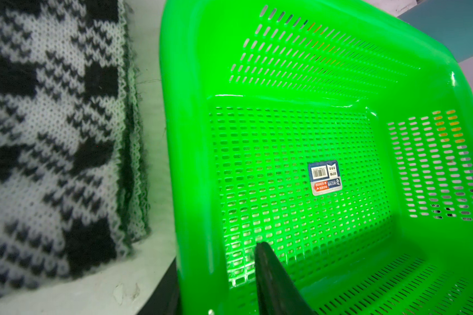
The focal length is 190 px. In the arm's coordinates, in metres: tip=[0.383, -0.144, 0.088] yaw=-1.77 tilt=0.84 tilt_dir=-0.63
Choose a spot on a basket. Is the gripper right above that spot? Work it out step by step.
Basket: pixel (186, 127)
Spot straight below the gripper: (194, 232)
Offset right in the image ≈ -0.030 m
Offset up in the image ≈ 0.049 m
Image right, in the arm's axes = (cos(yaw), sin(yaw)) = (cos(-1.77), sin(-1.77)) = (-0.198, -0.980)
Image up, in the arm's axes = (-sin(yaw), cos(yaw)) = (0.980, -0.198)
Move = offset right * image right + offset up * image up = -0.030 * (-0.198, -0.980) + 0.049 * (0.980, -0.198) = (0.054, 0.020) m
New position = tip + move = (0.383, -0.144) + (0.054, 0.020) = (0.437, -0.124) m
Distance to move = sqrt(0.054^2 + 0.020^2) = 0.058 m
Lined up (within 0.02 m)? 0.058 >= 0.02, so no
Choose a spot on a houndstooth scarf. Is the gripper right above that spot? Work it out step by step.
Houndstooth scarf: pixel (39, 127)
Spot straight below the gripper: (194, 232)
Offset right in the image ≈ -0.093 m
Offset up in the image ≈ 0.056 m
Image right, in the arm's axes = (cos(yaw), sin(yaw)) = (cos(-1.77), sin(-1.77)) = (-0.198, -0.980)
Image up, in the arm's axes = (-sin(yaw), cos(yaw)) = (0.980, -0.198)
Move = offset right * image right + offset up * image up = -0.093 * (-0.198, -0.980) + 0.056 * (0.980, -0.198) = (0.073, 0.080) m
New position = tip + move = (0.383, -0.144) + (0.073, 0.080) = (0.456, -0.064) m
Distance to move = sqrt(0.073^2 + 0.080^2) = 0.108 m
Lined up (within 0.02 m)? 0.108 >= 0.02, so no
